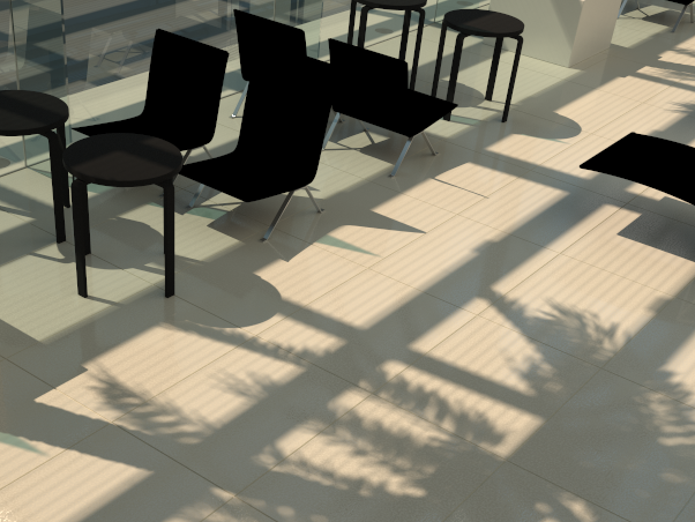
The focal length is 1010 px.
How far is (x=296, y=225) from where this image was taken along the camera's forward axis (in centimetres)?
708

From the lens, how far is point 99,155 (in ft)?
19.3

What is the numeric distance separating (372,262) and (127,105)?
8.80 ft

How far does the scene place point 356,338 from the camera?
587cm

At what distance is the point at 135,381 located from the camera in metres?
5.28

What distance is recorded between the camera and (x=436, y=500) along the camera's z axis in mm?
4683

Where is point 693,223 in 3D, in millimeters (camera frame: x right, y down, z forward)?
(2539, -252, 7731)

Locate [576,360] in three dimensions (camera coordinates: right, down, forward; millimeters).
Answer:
(1325, 583, 5899)

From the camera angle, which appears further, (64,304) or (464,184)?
(464,184)

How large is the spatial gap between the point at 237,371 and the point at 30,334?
3.93ft

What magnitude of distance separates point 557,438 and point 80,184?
2930mm

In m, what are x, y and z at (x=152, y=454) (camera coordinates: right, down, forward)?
(-0.94, 0.93, 4.76)

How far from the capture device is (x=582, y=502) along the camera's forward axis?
4.78 meters

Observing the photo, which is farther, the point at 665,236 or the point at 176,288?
the point at 665,236

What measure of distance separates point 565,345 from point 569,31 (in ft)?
17.7

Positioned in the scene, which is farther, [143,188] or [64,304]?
[143,188]

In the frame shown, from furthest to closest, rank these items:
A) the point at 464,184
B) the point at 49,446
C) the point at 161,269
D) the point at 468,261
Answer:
the point at 464,184
the point at 468,261
the point at 161,269
the point at 49,446

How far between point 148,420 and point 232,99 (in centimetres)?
465

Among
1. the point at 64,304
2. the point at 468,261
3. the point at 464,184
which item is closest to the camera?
the point at 64,304

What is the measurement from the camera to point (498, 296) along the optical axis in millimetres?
6482

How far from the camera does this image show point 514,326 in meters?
6.18

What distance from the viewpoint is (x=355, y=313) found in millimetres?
6120

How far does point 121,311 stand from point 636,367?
3.01m
